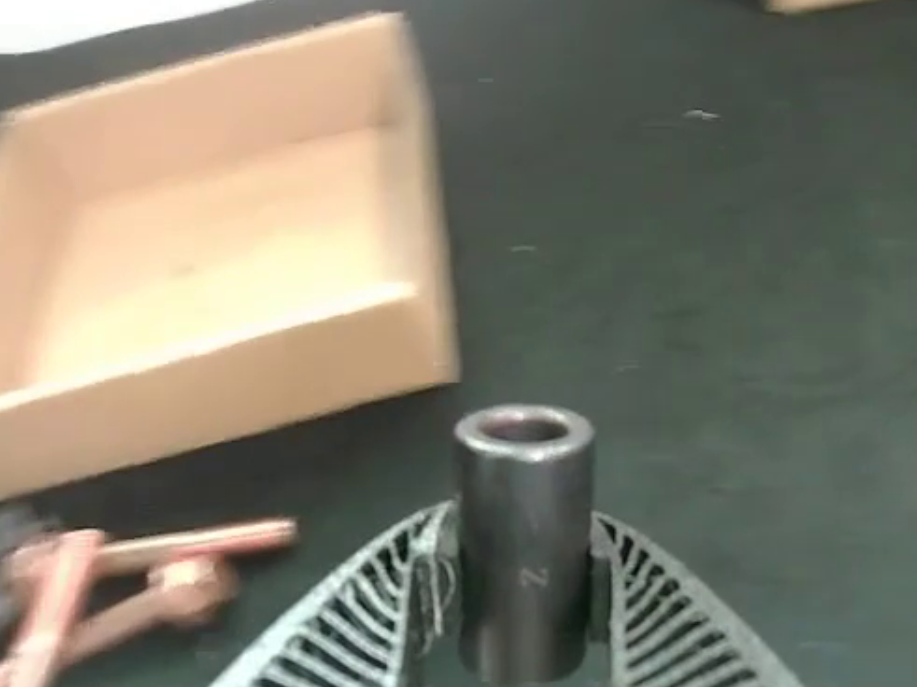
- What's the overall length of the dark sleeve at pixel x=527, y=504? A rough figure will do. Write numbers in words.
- four centimetres
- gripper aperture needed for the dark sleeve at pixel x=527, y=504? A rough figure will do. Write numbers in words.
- two centimetres
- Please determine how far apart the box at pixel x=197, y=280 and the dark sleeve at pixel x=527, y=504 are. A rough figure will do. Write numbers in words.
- twenty-six centimetres
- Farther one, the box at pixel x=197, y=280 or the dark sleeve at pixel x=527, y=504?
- the box
